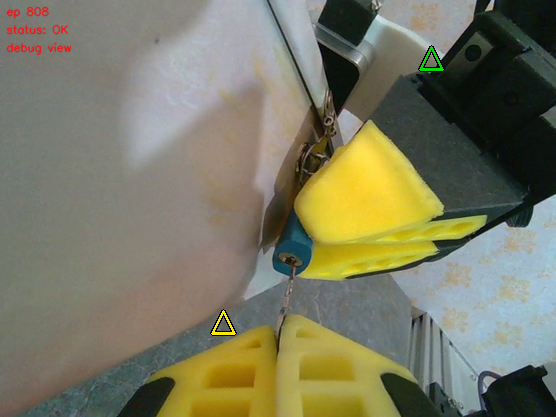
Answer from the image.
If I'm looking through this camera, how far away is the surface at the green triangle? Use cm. 15.4 centimetres
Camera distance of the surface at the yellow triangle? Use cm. 29.0 centimetres
